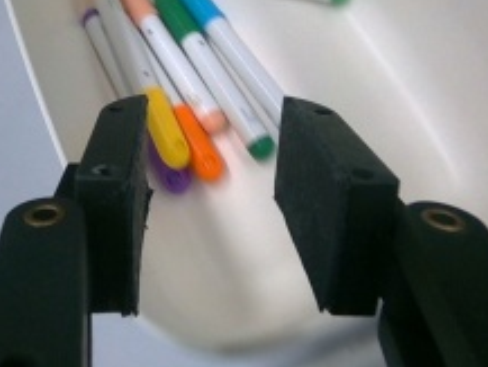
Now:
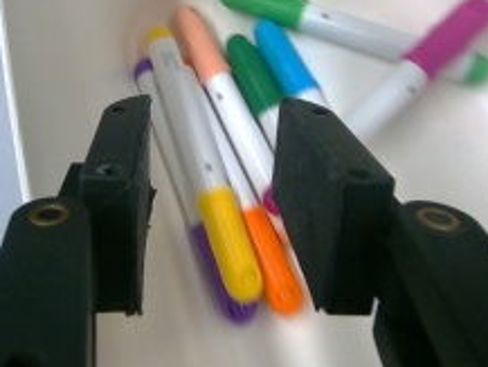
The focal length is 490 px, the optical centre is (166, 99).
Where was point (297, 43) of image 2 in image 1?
out of view
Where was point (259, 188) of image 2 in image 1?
[186, 89]
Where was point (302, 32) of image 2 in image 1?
out of view
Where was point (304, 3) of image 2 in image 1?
out of view
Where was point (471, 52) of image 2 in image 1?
out of view
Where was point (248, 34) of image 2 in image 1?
out of view
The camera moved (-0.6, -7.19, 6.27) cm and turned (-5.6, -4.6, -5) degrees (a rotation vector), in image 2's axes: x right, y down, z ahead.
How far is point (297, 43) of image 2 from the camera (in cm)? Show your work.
Match in image 1: out of view, so can't triangulate
Estimated depth: about 25.5 cm
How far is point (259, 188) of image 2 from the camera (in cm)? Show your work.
Match in image 1: (186, 89)
Lens distortion: small
Corrected for the turn = (186, 89) rotated by (5.6, 4.6, 5) degrees = (229, 44)
Shift in y = 44 - 188 = -144 px
Pixels from centre = 44 - 99 = -55 px
Depth = (focal length * move down - pixels from centre * move ahead) / shift = (490 * (-7.19) - (-55) * 6.27) / (-144) = (-3523.1 - (-344.85)) / (-144) = -3178.25 / (-144) = 22.1 cm
